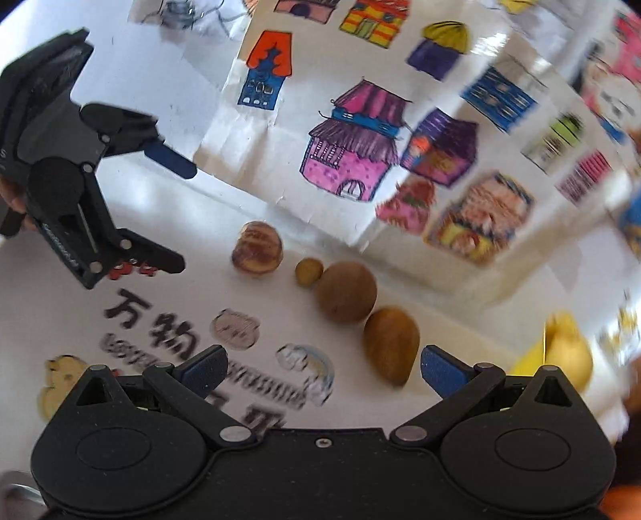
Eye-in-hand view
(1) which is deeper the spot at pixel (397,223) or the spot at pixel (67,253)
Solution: the spot at pixel (397,223)
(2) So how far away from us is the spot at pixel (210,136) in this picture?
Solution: approximately 25cm
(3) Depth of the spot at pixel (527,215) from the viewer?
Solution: approximately 23cm
